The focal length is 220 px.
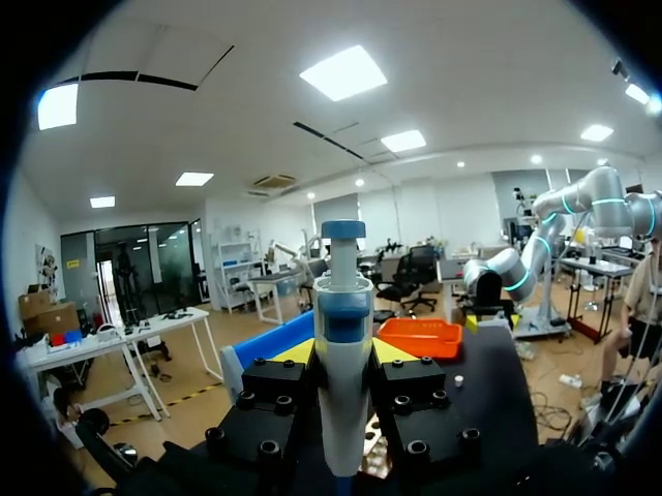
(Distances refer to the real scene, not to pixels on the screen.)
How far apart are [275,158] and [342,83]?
194.5 cm

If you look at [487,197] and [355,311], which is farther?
[487,197]

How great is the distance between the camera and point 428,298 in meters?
3.668

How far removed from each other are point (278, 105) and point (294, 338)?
225.8 centimetres

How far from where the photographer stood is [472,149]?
2998 mm

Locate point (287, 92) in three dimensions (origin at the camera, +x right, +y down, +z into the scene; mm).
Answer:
(-518, -1567, 1582)

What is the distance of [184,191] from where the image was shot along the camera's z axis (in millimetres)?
3398

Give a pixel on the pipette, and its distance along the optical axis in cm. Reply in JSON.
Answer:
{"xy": [342, 352], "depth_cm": 7.8}

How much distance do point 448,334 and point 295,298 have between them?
4.433 meters

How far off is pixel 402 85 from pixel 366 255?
4574 millimetres

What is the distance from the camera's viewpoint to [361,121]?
2.327m

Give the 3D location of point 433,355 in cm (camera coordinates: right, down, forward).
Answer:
(31.0, 32.9, 64.7)

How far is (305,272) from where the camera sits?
313.6cm

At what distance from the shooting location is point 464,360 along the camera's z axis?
22.99 inches

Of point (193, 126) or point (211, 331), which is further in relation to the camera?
point (211, 331)

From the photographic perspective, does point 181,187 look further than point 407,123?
Yes

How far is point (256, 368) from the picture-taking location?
7.0 centimetres

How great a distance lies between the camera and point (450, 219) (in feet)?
15.629
